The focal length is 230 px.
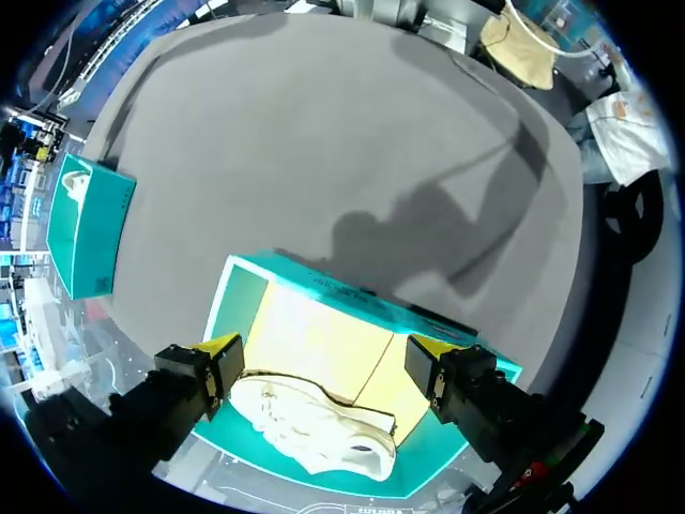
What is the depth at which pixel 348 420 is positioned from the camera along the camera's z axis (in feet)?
0.92

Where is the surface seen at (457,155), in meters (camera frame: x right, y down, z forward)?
(0.212, -0.175, 0.325)

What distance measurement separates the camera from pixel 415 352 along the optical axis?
100 millimetres

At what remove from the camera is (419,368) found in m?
0.09

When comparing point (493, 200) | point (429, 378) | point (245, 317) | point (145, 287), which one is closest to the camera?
point (429, 378)

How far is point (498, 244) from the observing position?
323 mm

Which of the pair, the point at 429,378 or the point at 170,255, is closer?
the point at 429,378

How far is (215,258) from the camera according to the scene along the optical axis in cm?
34.4

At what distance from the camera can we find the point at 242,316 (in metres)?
0.28

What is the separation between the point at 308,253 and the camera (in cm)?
33.7

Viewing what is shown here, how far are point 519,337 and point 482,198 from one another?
0.943 ft

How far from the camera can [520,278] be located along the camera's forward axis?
12.61 inches

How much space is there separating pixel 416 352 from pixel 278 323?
0.28m

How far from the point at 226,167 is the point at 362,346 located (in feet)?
1.24

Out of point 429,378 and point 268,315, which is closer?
point 429,378

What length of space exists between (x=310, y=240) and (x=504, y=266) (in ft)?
1.12

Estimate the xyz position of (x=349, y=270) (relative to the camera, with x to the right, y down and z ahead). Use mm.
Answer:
(20, 21, 335)

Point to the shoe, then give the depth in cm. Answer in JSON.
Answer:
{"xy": [311, 423], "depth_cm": 26.1}
